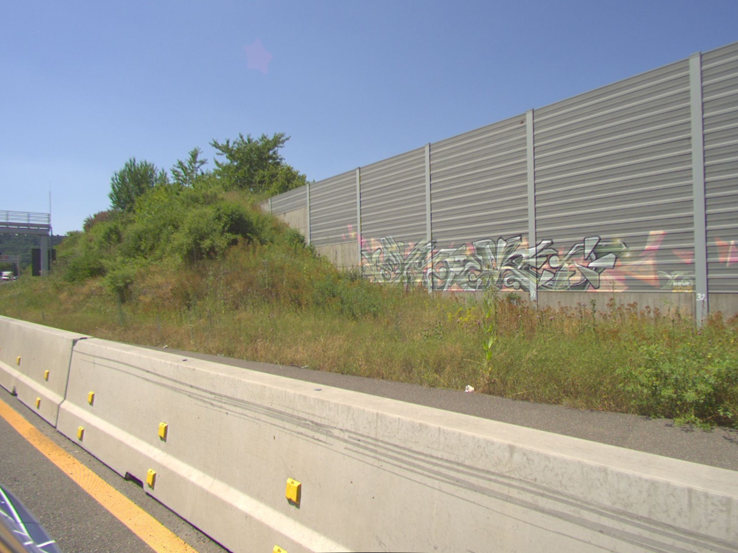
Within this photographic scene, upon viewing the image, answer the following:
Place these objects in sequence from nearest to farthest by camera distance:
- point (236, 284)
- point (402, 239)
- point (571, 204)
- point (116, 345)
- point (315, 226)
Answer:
1. point (116, 345)
2. point (571, 204)
3. point (236, 284)
4. point (402, 239)
5. point (315, 226)

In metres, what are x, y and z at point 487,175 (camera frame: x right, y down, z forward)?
(3.63, -3.00, 14.03)

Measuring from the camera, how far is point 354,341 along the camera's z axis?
9630 mm

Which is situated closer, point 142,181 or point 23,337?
point 23,337

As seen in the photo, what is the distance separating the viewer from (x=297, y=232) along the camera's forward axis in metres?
21.5

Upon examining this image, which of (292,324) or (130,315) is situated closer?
(292,324)

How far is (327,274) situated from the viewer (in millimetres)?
17732

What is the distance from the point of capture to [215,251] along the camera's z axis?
19092mm

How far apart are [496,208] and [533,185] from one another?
4.38ft

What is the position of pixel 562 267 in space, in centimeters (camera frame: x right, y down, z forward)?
(514, -24, 1219)

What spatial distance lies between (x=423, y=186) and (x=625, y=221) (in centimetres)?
696

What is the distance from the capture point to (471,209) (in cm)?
1451

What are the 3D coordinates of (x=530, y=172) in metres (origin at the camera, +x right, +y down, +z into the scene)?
(4.53, -2.85, 12.83)

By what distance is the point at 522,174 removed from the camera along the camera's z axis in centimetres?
1309

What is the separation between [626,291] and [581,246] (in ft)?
5.06

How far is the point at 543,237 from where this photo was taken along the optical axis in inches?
496

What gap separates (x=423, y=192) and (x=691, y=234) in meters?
8.32

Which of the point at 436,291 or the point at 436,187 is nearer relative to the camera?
the point at 436,291

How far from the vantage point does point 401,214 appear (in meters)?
17.0

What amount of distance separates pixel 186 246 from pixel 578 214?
1385 cm

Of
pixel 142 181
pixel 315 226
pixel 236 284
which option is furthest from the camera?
pixel 142 181

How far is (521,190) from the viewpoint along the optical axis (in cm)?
1309

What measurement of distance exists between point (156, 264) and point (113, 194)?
33.4 metres
